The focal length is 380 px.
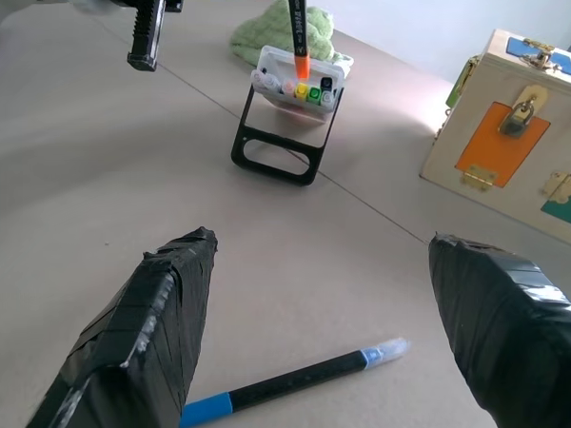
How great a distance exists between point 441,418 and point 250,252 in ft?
0.52

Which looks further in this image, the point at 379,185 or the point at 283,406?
the point at 379,185

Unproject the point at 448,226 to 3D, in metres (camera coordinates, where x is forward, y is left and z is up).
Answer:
(0.349, -0.152, -0.012)

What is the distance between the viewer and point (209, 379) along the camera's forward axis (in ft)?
0.67

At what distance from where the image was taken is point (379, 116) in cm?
49.4

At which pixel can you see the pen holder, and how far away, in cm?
(301, 86), 31.5 cm

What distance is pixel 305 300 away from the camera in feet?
0.84

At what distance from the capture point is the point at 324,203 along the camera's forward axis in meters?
0.34

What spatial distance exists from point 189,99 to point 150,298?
396mm

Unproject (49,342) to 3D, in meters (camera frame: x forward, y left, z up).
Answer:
(0.200, 0.128, -0.070)

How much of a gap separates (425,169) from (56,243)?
338mm

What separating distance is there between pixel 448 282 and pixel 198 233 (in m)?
0.06

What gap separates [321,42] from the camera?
19.70 inches

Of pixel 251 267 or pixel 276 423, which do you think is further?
pixel 251 267

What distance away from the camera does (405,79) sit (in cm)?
63.9

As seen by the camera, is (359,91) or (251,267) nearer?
(251,267)

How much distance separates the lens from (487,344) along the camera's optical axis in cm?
7.1

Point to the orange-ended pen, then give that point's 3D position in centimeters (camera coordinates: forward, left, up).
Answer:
(295, 19), at (23.7, -0.6, 12.4)

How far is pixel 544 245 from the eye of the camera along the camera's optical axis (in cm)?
35.5
